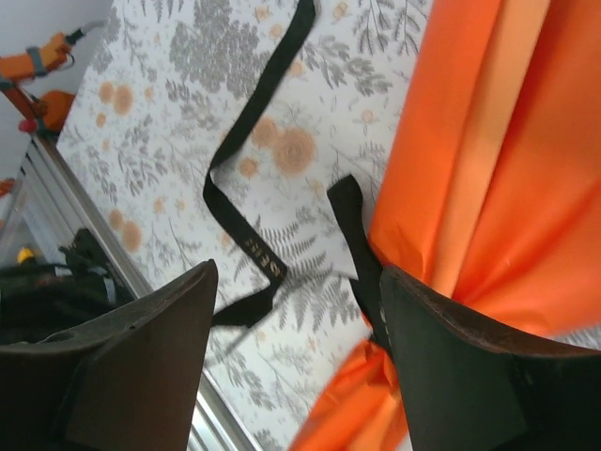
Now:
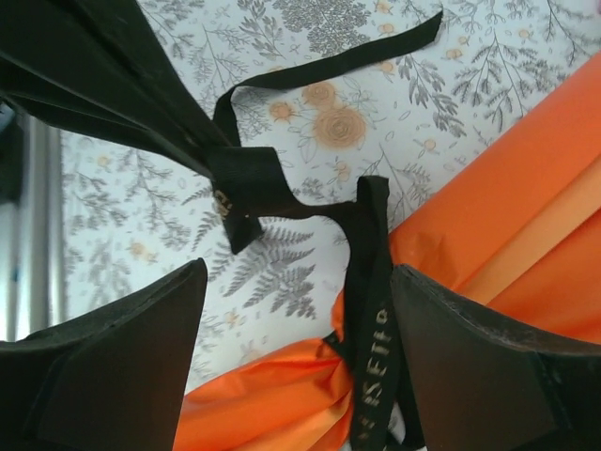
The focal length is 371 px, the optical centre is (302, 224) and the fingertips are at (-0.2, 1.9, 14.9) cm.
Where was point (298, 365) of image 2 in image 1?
[357, 369]
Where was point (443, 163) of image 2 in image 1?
[387, 125]
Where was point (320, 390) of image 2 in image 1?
[377, 384]
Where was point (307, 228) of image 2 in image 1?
[319, 249]
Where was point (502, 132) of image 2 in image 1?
[416, 59]
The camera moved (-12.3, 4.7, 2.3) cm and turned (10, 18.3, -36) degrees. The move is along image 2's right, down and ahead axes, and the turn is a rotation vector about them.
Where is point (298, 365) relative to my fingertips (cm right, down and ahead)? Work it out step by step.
In image 1: (357, 369)
Lens distortion: small
Corrected for the turn = (357, 369) rotated by (-10, -18.3, 36) degrees = (112, 421)
Parallax in x = 112 − 298 = -186 px
Pixels from centre = 112 − 302 = -190 px
Depth = (focal length × move right − pixels from centre × move ahead) / parallax = (371 × (-12.3) − (-190) × 2.3) / (-186) = (-4563.3 − (-437)) / (-186) = -4126.3 / (-186) = 22.2 cm
Right of the camera = (x − centre x) × depth / focal length = (298 − 302) × 22.2 / 371 = -0.2 cm
Down from the camera = (y − centre y) × depth / focal length = (365 − 224) × 22.2 / 371 = 8.4 cm
Offset = (right, down, depth) − fingertips = (-0.2, 8.4, 22.2) − (-0.2, 1.9, 14.9) = (0.0, 6.5, 7.3) cm
Between the fingers? no
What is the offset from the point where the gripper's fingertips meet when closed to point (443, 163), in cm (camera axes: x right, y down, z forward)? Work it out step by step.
In image 1: (387, 125)
Lens distortion: small
Corrected for the turn = (387, 125) rotated by (-10, -18.3, 36) degrees = (294, 220)
Parallax in x = 294 − 443 = -149 px
Pixels from centre = 294 − 302 = -8 px
Depth = (focal length × move right − pixels from centre × move ahead) / parallax = (371 × (-12.3) − (-8) × 2.3) / (-149) = (-4563.3 − (-18.4)) / (-149) = -4544.9 / (-149) = 30.5 cm
Right of the camera = (x − centre x) × depth / focal length = (443 − 302) × 30.5 / 371 = 11.6 cm
Down from the camera = (y − centre y) × depth / focal length = (163 − 224) × 30.5 / 371 = -5.0 cm
Offset = (right, down, depth) − fingertips = (11.6, -5.0, 30.5) − (-0.2, 1.9, 14.9) = (11.8, -6.9, 15.6) cm
Between the fingers? no
